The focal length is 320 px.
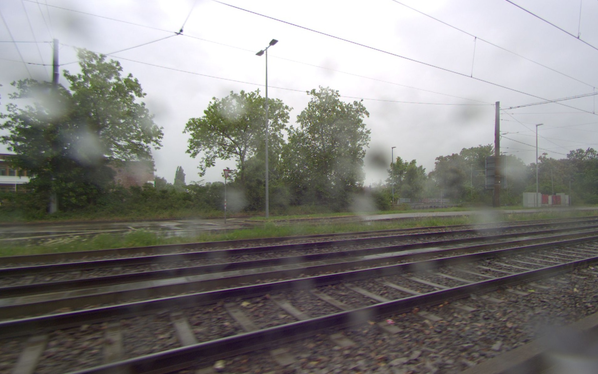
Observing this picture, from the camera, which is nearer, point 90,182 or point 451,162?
point 90,182

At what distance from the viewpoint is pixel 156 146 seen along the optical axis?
28515 mm

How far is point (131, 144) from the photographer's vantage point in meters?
28.0

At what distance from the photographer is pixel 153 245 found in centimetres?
803

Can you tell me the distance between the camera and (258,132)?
94.5ft

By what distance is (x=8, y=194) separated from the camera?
22828mm

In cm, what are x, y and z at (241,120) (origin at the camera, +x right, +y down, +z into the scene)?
(-523, -590, 2960)

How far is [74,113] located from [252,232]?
62.3 ft

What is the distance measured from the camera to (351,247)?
7.51 metres

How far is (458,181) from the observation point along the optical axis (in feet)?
201

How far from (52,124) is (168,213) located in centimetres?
939

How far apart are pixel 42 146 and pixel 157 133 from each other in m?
7.15

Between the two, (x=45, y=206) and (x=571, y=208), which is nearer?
(x=571, y=208)

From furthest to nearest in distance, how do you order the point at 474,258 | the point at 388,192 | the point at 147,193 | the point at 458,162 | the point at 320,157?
the point at 458,162 → the point at 388,192 → the point at 320,157 → the point at 147,193 → the point at 474,258

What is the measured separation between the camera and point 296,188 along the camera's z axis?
37.5 meters

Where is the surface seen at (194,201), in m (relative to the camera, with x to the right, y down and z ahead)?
(-9.16, 1.20, 28.35)

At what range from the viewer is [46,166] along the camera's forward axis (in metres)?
24.9

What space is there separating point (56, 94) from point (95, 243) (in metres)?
18.5

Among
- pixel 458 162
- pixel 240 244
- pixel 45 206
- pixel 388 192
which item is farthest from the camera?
pixel 458 162

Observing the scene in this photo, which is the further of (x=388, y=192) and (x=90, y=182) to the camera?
(x=388, y=192)

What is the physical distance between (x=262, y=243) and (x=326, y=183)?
94.6 ft

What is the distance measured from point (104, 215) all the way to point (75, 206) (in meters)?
1.93

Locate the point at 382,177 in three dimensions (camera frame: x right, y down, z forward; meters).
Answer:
(13.65, -1.49, 51.98)
